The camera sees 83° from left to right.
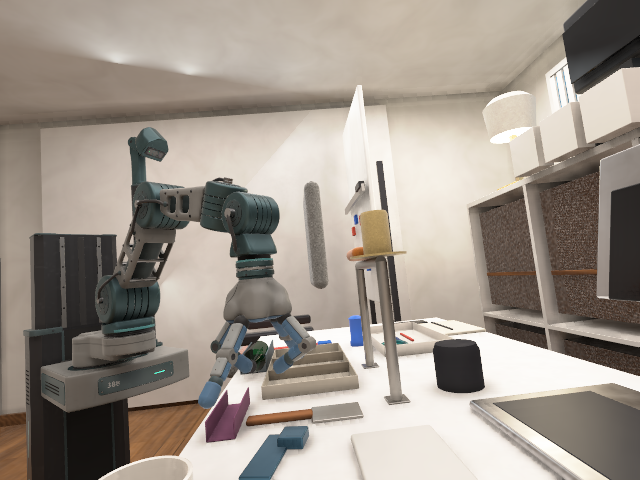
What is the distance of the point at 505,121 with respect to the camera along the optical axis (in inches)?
78.84

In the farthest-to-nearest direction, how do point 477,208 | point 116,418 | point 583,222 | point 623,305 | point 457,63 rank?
1. point 457,63
2. point 477,208
3. point 583,222
4. point 623,305
5. point 116,418

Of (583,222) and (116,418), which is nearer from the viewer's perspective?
(116,418)

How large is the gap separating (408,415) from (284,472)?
0.255 meters

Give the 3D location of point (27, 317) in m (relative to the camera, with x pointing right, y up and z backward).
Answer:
(-2.611, -0.692, -3.215)

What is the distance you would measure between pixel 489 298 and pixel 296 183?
1896 mm

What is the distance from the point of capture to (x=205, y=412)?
9.565ft

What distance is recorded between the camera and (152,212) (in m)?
0.706

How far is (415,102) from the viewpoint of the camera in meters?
3.625

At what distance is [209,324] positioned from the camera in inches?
125.04

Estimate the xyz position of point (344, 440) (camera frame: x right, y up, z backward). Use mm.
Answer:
(39, -318, -572)

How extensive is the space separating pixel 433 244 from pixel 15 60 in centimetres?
360.5

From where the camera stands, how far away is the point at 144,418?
291.6 cm

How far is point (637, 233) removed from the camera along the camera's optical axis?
601 mm

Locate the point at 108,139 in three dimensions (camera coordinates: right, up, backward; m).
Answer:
(-1.938, 0.921, -3.300)

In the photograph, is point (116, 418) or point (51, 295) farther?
point (116, 418)

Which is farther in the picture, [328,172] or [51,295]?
[328,172]

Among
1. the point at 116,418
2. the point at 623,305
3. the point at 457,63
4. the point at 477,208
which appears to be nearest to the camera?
the point at 116,418

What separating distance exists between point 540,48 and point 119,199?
3855mm

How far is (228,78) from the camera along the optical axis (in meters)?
2.988

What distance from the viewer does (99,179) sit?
325.8cm

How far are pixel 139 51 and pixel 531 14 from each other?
2796 mm

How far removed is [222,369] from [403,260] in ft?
9.845
